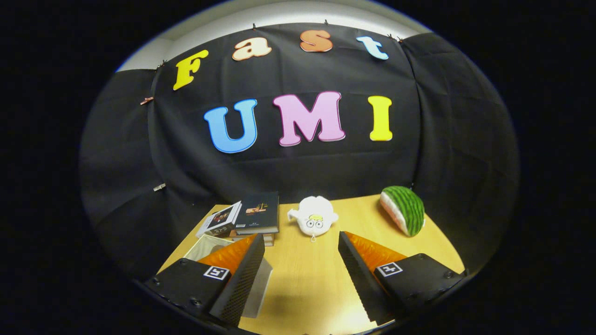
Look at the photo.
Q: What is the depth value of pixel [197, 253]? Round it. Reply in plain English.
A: The camera is 12 inches from pixel [197, 253].
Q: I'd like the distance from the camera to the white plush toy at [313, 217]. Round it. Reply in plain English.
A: The depth is 21 inches.
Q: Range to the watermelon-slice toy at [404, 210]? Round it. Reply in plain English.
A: Maybe 17 inches.
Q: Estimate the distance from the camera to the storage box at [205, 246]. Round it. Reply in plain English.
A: 14 inches or so.
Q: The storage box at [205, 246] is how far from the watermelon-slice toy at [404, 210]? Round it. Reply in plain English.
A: They're about 27 inches apart.
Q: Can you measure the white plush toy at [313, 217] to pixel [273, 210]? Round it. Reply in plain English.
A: They're about 6 inches apart.
